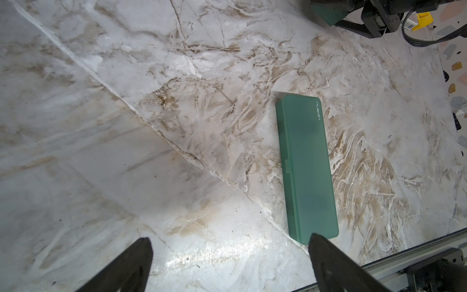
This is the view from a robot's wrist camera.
How much further along its pointing direction must the tool tip go to reach the level of the dark green case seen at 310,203? Report lengths in inches. Roughly is fine.
The dark green case is 4 inches ahead.

Do I correct left or right to get aligned with the dark green case?
Hmm, right.

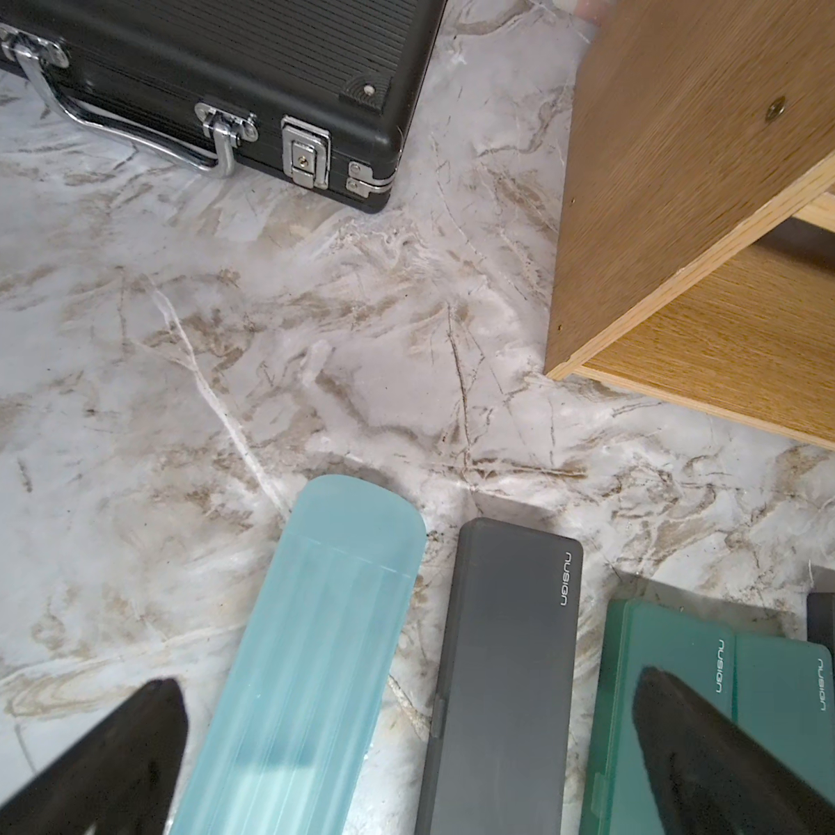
How much further along its pointing direction must the tool tip go to reach the level of the light blue case seen at 300,703? Report lengths in inches. Roughly is fine.
The light blue case seen at 300,703 is 4 inches ahead.

Do I correct left or right to get aligned with the light blue case seen at 300,703?
Hmm, left.

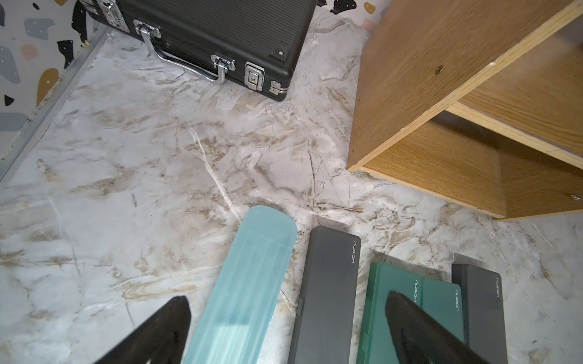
How much further along its pointing direction must the tool tip go to reach the level of the light blue case seen at 231,330? Report lengths in inches. Roughly is fine.
The light blue case seen at 231,330 is 3 inches ahead.

Do I correct left or right to get aligned with the light blue case seen at 231,330?
Hmm, left.

